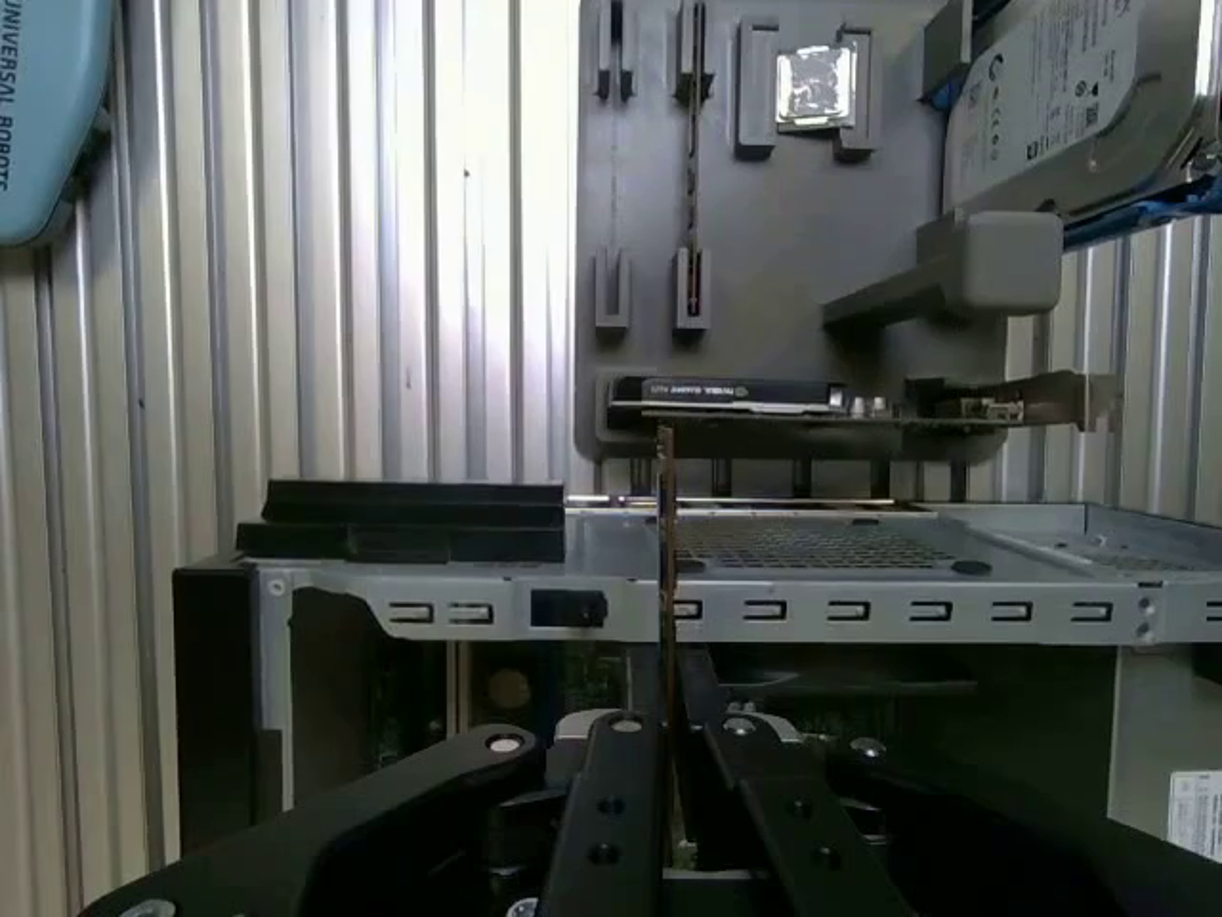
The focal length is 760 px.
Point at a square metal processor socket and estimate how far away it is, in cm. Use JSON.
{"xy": [816, 75], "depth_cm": 33.4}
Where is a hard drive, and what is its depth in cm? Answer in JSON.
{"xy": [1083, 115], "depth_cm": 25.3}
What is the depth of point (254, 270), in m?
0.346
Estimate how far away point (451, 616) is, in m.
0.192
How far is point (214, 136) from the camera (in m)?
0.341
